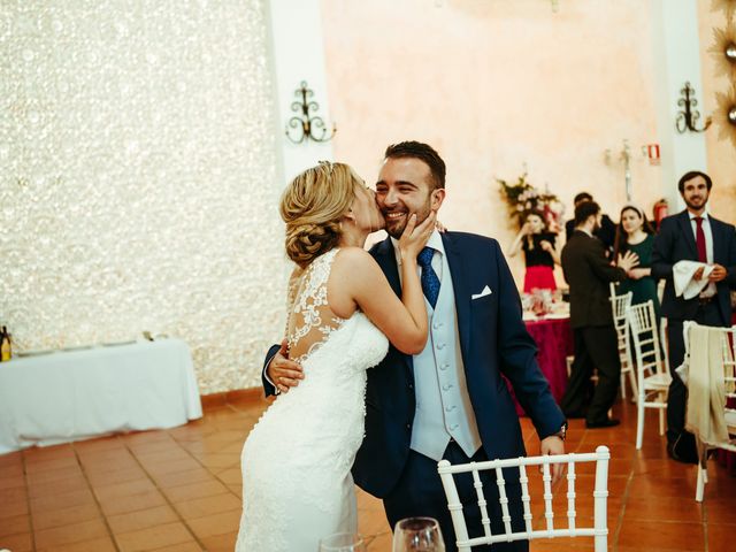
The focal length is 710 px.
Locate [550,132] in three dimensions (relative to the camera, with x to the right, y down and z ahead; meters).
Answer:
(2.45, -1.92, 9.55)

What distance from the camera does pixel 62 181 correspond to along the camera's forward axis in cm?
670

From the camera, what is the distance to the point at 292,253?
2.02m

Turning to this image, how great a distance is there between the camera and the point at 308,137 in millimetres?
7270

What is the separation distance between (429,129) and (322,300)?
7.35 metres

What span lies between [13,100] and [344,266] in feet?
19.2

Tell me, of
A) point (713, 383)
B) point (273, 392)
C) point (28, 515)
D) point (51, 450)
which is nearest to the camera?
point (273, 392)

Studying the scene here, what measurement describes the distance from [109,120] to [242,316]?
7.64ft

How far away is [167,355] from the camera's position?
633 cm

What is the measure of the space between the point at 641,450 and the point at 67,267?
5.23 m

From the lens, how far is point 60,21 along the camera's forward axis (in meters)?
6.69

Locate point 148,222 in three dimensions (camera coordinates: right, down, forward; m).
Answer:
(-2.16, -0.53, 7.02)

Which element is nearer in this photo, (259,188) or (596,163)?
(259,188)

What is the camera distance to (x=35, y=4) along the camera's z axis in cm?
661

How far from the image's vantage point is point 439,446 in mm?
2016

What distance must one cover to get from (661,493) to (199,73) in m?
5.70

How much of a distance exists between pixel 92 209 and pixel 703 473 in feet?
18.5

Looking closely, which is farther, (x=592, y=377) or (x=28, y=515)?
(x=592, y=377)

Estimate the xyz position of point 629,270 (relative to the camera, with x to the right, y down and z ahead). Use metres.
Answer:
(2.27, -0.04, 6.18)

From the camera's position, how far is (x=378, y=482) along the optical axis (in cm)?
201

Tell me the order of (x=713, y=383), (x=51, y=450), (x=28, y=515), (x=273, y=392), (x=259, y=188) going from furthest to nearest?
(x=259, y=188) → (x=51, y=450) → (x=28, y=515) → (x=713, y=383) → (x=273, y=392)

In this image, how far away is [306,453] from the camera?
1.91 meters

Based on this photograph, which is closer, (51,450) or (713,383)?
(713,383)
